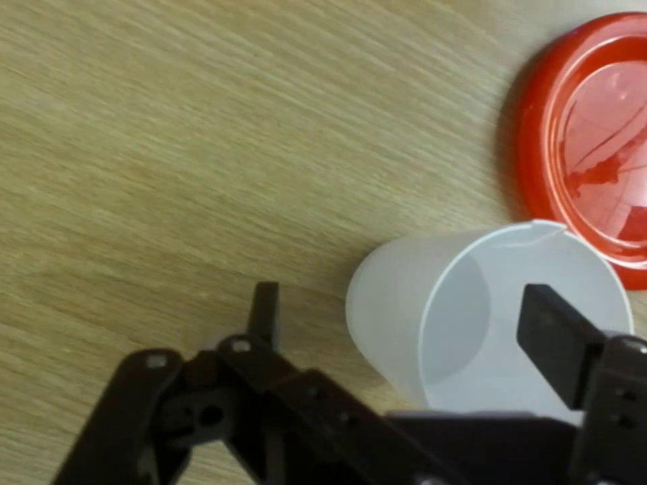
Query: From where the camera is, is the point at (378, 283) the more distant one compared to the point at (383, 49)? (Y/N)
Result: N
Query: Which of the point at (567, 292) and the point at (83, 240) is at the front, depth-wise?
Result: the point at (567, 292)
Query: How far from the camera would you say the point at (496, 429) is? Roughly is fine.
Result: 0.09 metres
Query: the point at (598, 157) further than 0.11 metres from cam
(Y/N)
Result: Y
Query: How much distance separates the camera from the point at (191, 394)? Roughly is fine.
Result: 0.11 metres
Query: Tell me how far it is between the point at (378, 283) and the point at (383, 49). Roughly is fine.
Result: 0.11 metres
